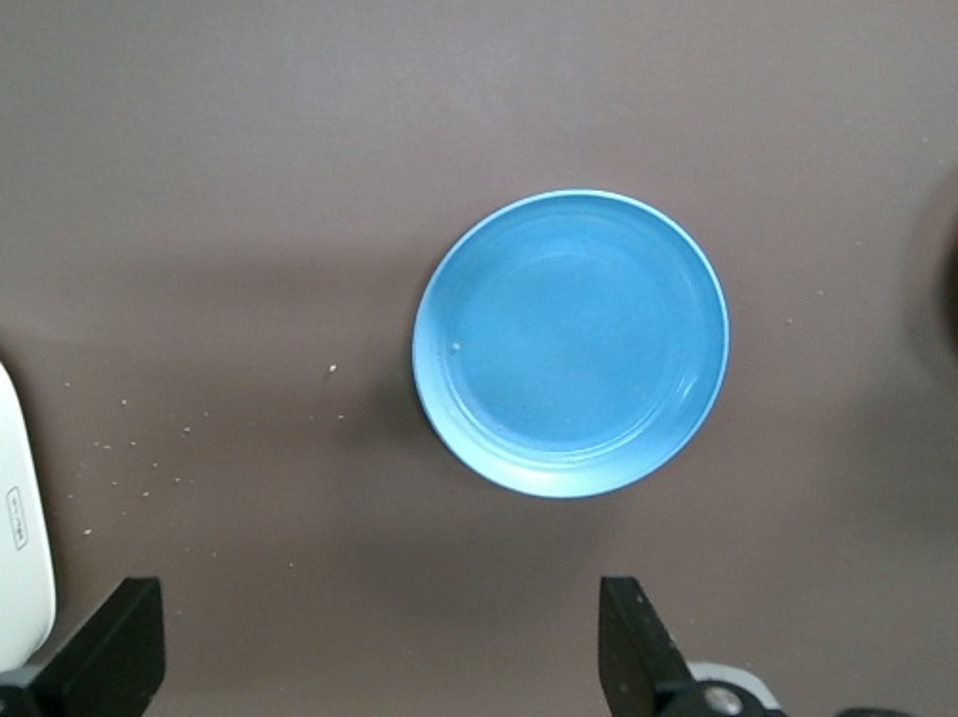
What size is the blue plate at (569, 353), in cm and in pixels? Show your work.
Real size ≈ 19.7 cm
Edge pixels: (415, 344), (728, 344)
Size in pixels = 728 − 415 = 313 px
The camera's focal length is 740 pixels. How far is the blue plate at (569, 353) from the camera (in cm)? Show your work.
Distance from the camera = focal length × real size ÷ size in pixels = 740 × 19.7 ÷ 313 = 46.6 cm
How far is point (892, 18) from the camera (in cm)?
45.3
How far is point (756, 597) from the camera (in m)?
0.536
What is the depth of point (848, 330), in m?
0.496
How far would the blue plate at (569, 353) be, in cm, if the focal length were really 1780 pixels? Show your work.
Distance from the camera = focal length × real size ÷ size in pixels = 1780 × 19.7 ÷ 313 = 112.0 cm
